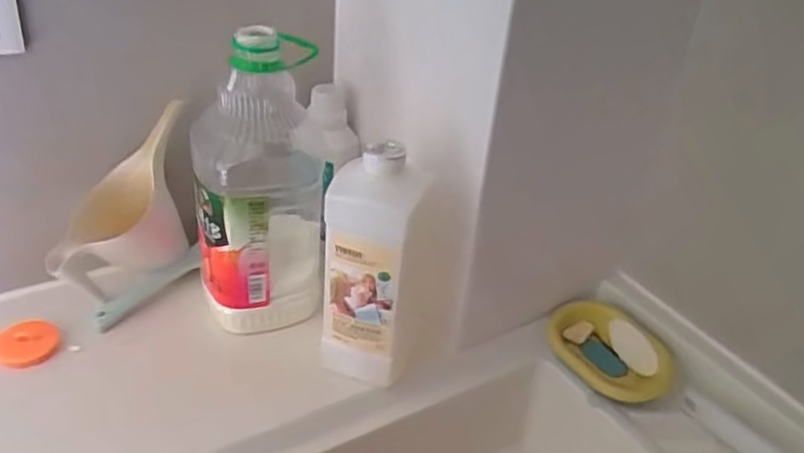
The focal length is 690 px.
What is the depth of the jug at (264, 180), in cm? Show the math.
Endpoints: (251, 25), (268, 330)
Actual size ~ 30.3 cm
Size in the image = sqrt((268 - 251)**2 + (330 - 25)**2) = 305 px
Depth = focal length * actual size / size in the image = 690 * 30.3 / 305 = 68.5 cm
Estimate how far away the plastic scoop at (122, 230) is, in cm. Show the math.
Endpoints: (183, 109), (44, 262)
Actual size ~ 21.1 cm
Size in the image = sqrt((183 - 44)**2 + (262 - 109)**2) = 207 px
Depth = focal length * actual size / size in the image = 690 * 21.1 / 207 = 70.3 cm
